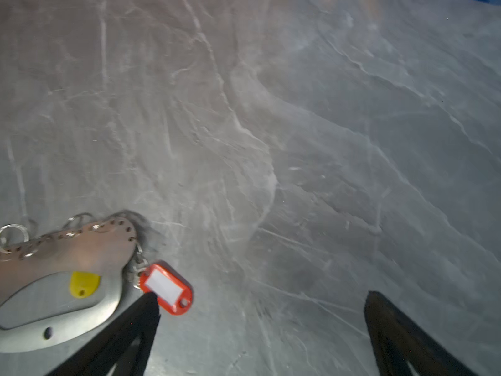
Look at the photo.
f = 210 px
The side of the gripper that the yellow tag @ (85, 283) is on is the left.
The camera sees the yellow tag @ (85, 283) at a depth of eighteen centimetres.
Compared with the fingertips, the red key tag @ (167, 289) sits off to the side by eight centimetres to the left.
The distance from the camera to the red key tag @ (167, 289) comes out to eighteen centimetres.
